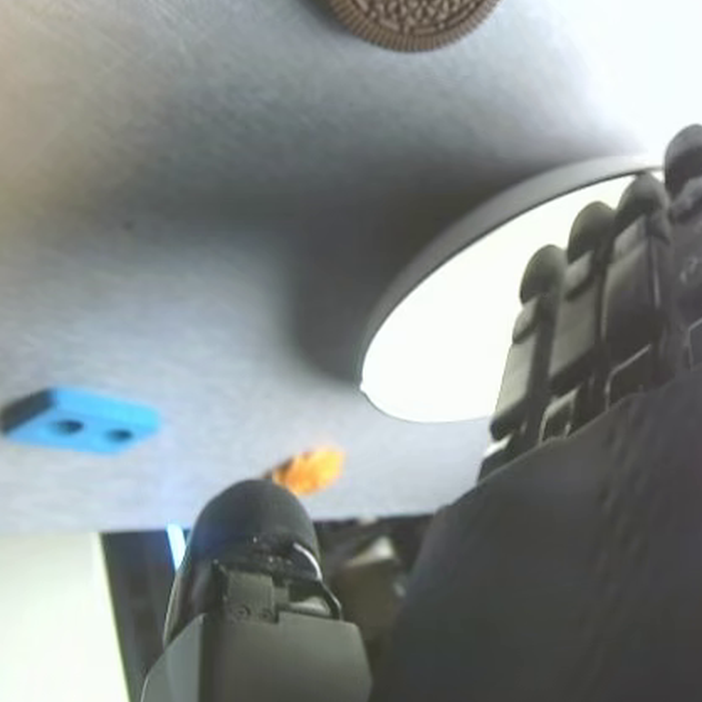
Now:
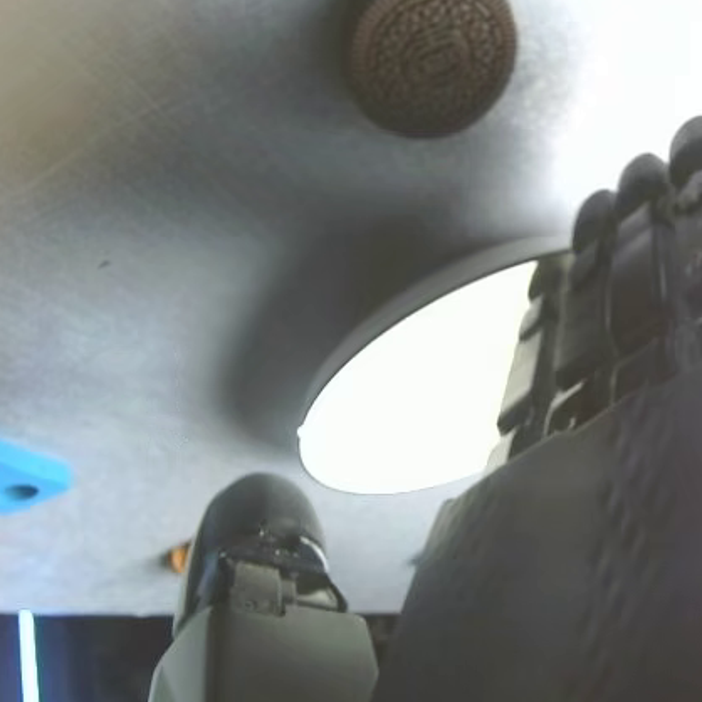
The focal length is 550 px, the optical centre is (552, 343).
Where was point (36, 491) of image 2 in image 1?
[131, 434]
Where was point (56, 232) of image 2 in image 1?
[72, 199]
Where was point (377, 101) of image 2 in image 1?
[361, 14]
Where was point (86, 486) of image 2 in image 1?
[177, 425]
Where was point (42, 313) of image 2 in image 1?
[86, 277]
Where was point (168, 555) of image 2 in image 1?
[270, 477]
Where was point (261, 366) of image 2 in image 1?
[311, 308]
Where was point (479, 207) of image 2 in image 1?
[506, 121]
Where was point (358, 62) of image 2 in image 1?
out of view
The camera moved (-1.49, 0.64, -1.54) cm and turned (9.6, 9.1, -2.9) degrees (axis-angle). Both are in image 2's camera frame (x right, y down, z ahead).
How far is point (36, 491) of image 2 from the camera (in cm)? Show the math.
In image 1: (131, 434)
Lens distortion: too large to triangulate
Depth ~ 19.4 cm
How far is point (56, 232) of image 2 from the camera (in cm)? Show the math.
In image 1: (72, 199)
Lens distortion: too large to triangulate
Depth ~ 13.3 cm
